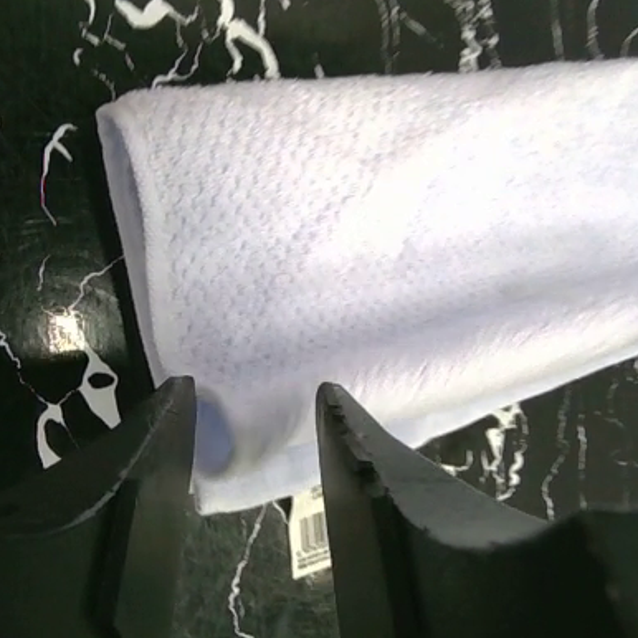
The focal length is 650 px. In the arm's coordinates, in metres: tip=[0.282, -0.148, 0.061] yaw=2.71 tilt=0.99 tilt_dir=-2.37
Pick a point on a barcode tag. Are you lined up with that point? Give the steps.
Barcode tag: pixel (311, 552)
Going straight down, the gripper lands at: (209, 392)
Gap right in the picture ≈ 0.050 m
Gap up in the picture ≈ -0.058 m
Picture right, in the arm's axes = (cos(yaw), sin(yaw)) = (cos(2.71), sin(2.71)) = (-0.908, 0.418)
Picture up, in the arm's axes = (-sin(yaw), cos(yaw)) = (-0.418, -0.908)
Move = gap right × picture right + gap up × picture up = 0.050 × (-0.908, 0.418) + (-0.058) × (-0.418, -0.908) = (-0.021, 0.074) m
Target = tip + move = (0.282, -0.148) + (-0.021, 0.074) = (0.261, -0.074) m
Distance to move = √((-0.021)² + 0.074²) = 0.077 m
Lined up (within 0.02 m)? 0.077 ≥ 0.02, so no
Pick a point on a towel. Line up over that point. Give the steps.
Towel: pixel (447, 247)
Going straight down, the gripper lands at: (209, 392)
Gap right in the picture ≈ 0.084 m
Gap up in the picture ≈ 0.047 m
Picture right, in the arm's axes = (cos(yaw), sin(yaw)) = (cos(2.71), sin(2.71)) = (-0.908, 0.418)
Picture up, in the arm's axes = (-sin(yaw), cos(yaw)) = (-0.418, -0.908)
Move = gap right × picture right + gap up × picture up = 0.084 × (-0.908, 0.418) + 0.047 × (-0.418, -0.908) = (-0.096, -0.008) m
Target = tip + move = (0.282, -0.148) + (-0.096, -0.008) = (0.186, -0.156) m
Distance to move = √((-0.096)² + (-0.008)²) = 0.096 m
Lined up to begin with (within 0.02 m)? 0.096 ≥ 0.02, so no
